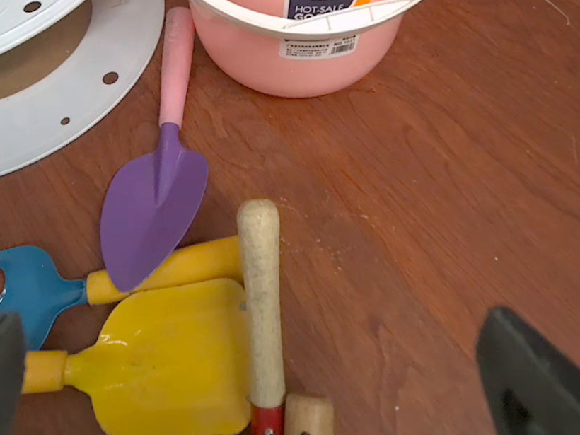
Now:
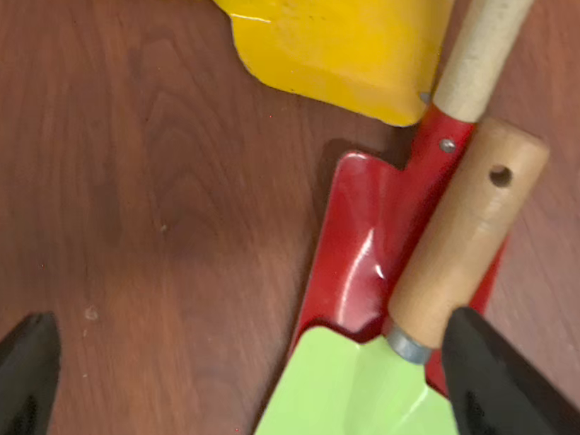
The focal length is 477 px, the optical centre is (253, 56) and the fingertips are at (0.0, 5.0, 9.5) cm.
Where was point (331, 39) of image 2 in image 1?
[172, 380]
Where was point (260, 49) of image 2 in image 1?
[119, 412]
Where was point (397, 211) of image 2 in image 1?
out of view
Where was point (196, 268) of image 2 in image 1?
out of view
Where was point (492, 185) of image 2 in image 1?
out of view
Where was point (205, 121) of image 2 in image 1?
out of view
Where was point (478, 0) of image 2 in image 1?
[249, 311]
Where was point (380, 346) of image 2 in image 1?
out of view
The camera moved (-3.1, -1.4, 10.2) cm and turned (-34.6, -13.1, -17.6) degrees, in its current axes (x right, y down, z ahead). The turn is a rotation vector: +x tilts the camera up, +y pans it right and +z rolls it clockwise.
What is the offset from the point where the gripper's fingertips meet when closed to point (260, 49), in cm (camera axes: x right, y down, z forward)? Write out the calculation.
Match in image 1: (119, 412)
Lens distortion: small
Without the rotation = (119, 412) rotated by (34.6, 13.1, 17.6) degrees = (207, 43)
Disparity in x = 207 - 260 = -53 px
Pixels from centre = 207 - 253 = -46 px
Depth = (focal length · move right - pixels from centre · move ahead) / disparity = (477 · (-3.1) - (-46) · 10.2) / (-53) = (-1478.7 - (-469.2)) / (-53) = -1009.5 / (-53) = 19.0 cm
Right of the camera = (x - centre x) · depth / focal length = (260 - 253) · 19.0 / 477 = 0.3 cm
Down from the camera = (y - centre y) · depth / focal length = (49 - 56) · 19.0 / 477 = -0.3 cm
From the fingertips = (right, down, depth) - fingertips = (0.3, -0.3, 19.0) - (0.0, 5.0, 9.5) = (0.3, -5.3, 9.5) cm
If I closed now, would that point be between the fingertips? no
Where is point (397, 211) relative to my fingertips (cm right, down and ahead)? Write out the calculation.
Match in image 1: out of view, so can't triangulate
Estimated depth ≈ 18.3 cm
Right of the camera ≈ 5.5 cm
Down from the camera ≈ 5.5 cm
From the fingertips = (right, down, depth) - fingertips = (5.5, 5.5, 18.3) - (0.0, 5.0, 9.5) = (5.5, 0.5, 8.8) cm
If I closed now, would that point be between the fingertips? no
